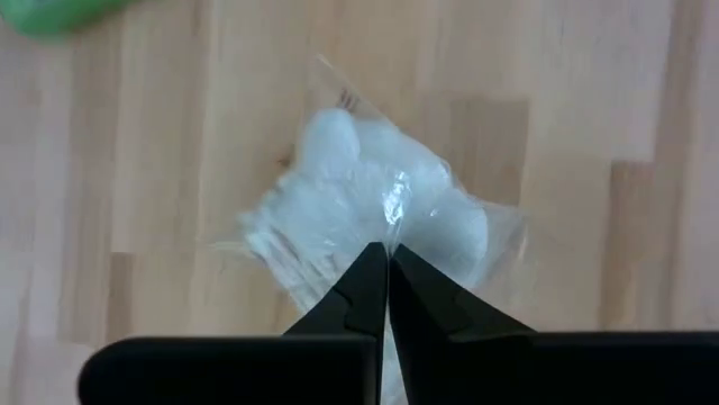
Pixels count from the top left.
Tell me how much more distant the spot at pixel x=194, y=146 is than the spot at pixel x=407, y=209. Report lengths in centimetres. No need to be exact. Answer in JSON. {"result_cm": 3}
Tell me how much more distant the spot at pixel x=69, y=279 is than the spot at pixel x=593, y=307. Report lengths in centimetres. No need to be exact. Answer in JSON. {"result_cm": 4}
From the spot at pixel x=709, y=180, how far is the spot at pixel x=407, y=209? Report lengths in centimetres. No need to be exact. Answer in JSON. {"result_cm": 11}
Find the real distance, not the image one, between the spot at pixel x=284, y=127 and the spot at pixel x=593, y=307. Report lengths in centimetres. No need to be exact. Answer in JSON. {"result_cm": 14}
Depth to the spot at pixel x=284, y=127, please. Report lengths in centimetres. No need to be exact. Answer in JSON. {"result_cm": 15}
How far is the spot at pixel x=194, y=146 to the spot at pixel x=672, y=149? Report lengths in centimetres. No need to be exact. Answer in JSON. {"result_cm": 19}
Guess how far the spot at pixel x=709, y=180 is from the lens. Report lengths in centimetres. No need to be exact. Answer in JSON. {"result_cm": 13}
